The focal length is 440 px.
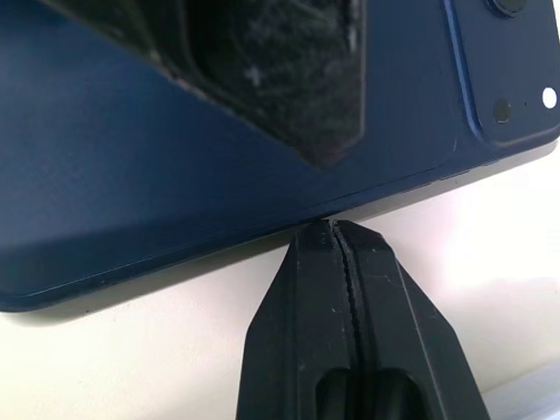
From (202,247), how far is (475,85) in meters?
0.084

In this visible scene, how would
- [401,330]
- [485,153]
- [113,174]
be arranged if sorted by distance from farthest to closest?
[485,153] → [113,174] → [401,330]

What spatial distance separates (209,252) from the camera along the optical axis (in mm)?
88

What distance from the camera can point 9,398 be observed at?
3.42 inches

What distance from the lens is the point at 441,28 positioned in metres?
0.119

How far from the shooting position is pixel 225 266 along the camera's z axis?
10.1cm

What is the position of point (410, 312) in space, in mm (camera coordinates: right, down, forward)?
(19, 15, 65)

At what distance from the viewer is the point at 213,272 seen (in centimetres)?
10.1

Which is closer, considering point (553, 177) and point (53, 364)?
point (53, 364)

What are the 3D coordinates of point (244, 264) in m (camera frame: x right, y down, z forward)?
(-0.008, 0.013, 0.102)

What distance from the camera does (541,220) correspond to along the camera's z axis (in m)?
0.140

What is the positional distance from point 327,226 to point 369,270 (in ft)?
0.052

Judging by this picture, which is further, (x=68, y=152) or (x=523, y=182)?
(x=523, y=182)

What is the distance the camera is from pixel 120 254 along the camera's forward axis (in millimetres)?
83

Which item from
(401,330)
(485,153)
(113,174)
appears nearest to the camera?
(401,330)

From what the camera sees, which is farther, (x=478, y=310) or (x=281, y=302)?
(x=478, y=310)

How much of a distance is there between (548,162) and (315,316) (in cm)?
12.6

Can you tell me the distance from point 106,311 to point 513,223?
0.392 ft

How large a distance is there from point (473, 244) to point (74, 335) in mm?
108

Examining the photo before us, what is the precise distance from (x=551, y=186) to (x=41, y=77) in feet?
0.496

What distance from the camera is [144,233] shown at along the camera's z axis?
0.084 m

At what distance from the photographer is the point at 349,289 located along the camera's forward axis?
0.070 metres

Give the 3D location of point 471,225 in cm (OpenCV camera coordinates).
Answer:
(5.8, 0.5, 13.1)
